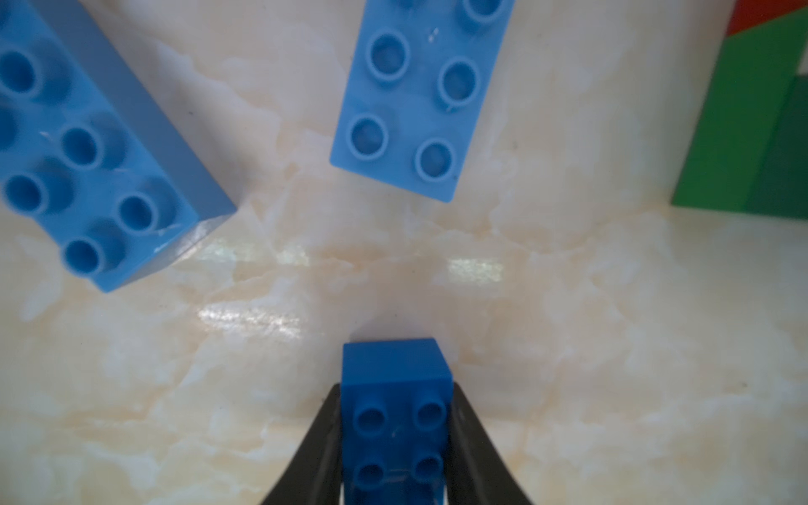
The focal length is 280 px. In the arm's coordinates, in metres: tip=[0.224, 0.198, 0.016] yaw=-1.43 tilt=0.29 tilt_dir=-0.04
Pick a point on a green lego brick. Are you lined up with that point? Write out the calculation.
Green lego brick: pixel (719, 186)
Going straight down, the gripper lands at: (397, 405)
Gap right in the image ≈ 0.094 m
Gap up in the image ≈ 0.069 m
Image right, in the arm's axes = (cos(yaw), sin(yaw)) = (cos(-1.43), sin(-1.43)) = (0.140, -0.990)
Image up, in the arm's axes = (-sin(yaw), cos(yaw)) = (0.990, 0.140)
Move = gap right · image right + gap up · image up = 0.094 · (0.140, -0.990) + 0.069 · (0.990, 0.140) = (0.081, -0.083) m
Goal = tip + move = (0.224, 0.198) + (0.081, -0.083) = (0.305, 0.115) m
Length of the move = √(0.081² + (-0.083)²) = 0.116 m
Lined up (within 0.02 m)? 0.116 ≥ 0.02, so no
